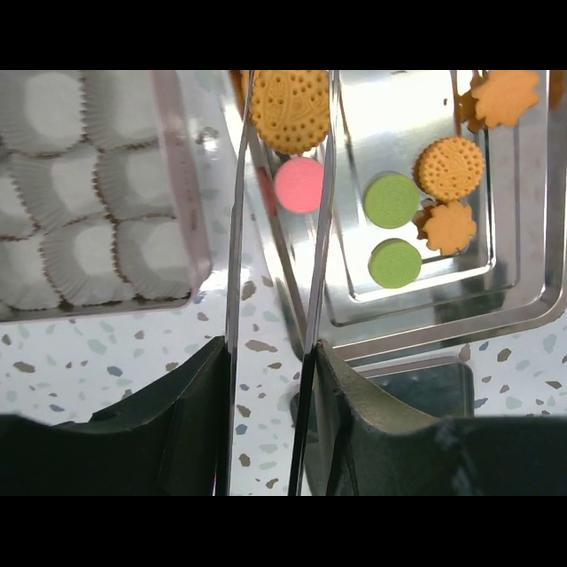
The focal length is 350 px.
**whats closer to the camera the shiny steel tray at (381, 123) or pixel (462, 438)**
pixel (462, 438)

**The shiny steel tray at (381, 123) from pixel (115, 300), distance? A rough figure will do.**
10 inches

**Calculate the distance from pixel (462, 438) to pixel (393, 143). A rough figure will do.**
11 inches

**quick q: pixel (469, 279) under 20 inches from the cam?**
yes

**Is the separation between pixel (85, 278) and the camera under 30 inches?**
yes

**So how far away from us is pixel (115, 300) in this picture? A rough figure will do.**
11 inches

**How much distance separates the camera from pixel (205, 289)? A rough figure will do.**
13 inches

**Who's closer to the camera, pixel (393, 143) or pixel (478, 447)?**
pixel (478, 447)

